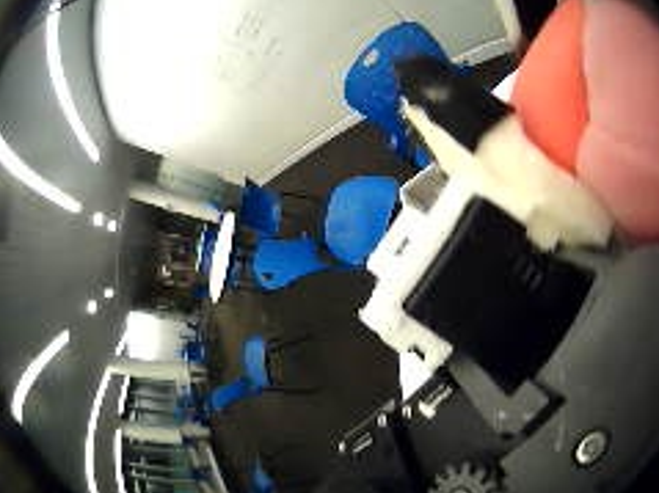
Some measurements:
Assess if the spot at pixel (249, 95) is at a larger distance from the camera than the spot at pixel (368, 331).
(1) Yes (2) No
1
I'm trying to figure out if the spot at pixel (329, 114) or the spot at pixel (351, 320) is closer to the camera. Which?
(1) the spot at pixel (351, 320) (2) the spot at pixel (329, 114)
1
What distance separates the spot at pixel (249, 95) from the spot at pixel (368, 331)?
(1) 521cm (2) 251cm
2
